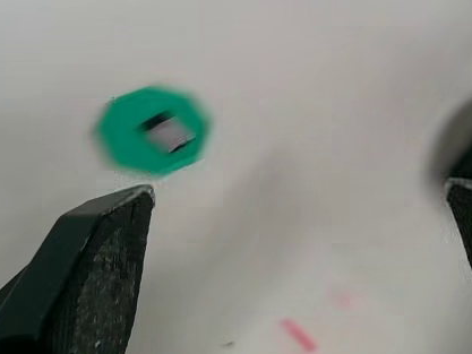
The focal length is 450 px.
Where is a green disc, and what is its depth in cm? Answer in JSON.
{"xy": [154, 127], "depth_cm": 19.2}
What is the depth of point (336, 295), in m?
0.16
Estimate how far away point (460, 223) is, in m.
0.10
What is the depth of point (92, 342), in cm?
6.6
